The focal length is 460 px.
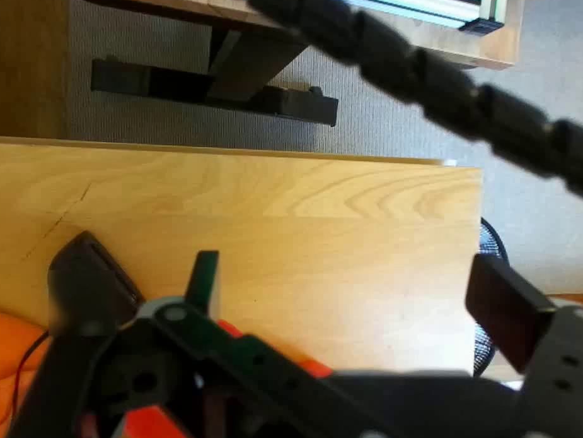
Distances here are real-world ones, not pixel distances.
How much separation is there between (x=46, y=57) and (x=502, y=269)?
127.2 cm

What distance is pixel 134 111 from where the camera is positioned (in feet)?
3.91

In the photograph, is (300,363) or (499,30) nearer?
(300,363)

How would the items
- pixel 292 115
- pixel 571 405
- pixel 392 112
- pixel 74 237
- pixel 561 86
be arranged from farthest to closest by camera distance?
pixel 561 86
pixel 392 112
pixel 292 115
pixel 74 237
pixel 571 405

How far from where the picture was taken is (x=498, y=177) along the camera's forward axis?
4.914ft

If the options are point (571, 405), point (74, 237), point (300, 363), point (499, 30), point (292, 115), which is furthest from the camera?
point (292, 115)

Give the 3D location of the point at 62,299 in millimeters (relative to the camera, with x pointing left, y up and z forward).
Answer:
(219, -77, 426)

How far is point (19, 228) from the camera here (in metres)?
0.45

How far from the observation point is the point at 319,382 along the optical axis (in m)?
0.09

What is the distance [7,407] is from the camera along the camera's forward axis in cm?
41.5

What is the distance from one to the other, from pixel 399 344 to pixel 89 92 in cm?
99.7

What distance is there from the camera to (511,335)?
138mm

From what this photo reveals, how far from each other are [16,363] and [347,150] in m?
1.10

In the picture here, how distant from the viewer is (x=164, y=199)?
1.599 ft

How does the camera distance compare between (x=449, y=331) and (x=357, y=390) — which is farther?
(x=449, y=331)

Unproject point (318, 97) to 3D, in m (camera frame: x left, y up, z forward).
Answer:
(-0.071, 0.328, 1.259)

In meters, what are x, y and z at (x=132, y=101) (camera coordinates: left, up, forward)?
(0.420, 0.308, 1.187)

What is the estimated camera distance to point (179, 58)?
121.4 cm

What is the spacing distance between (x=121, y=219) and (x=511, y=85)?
1398mm

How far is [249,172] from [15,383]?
1.036 feet

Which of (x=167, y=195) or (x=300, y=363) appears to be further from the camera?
(x=300, y=363)

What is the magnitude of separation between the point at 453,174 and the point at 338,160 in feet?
0.50

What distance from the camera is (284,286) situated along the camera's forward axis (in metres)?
0.53
